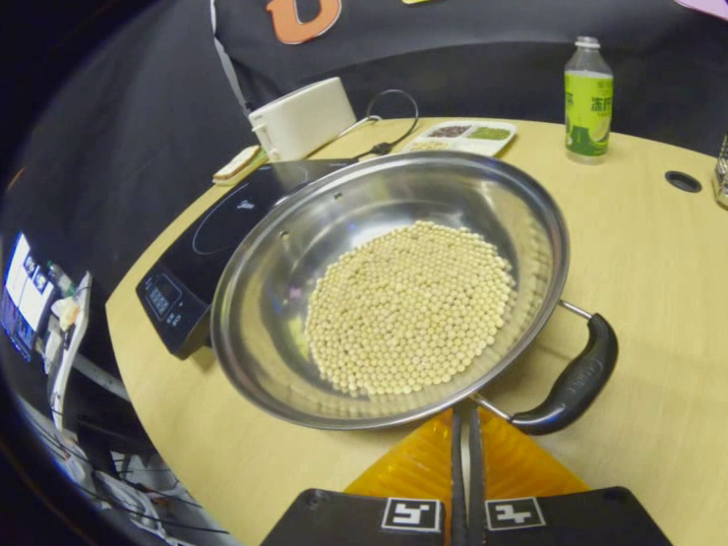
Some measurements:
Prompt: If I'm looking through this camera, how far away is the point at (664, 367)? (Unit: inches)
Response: 5 in

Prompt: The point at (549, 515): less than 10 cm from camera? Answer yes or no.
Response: Yes

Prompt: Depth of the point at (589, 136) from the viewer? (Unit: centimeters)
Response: 29 cm

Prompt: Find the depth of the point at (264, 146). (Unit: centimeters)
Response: 61 cm

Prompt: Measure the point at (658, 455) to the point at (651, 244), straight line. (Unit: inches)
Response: 9 in

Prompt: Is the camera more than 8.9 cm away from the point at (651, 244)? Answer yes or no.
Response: Yes

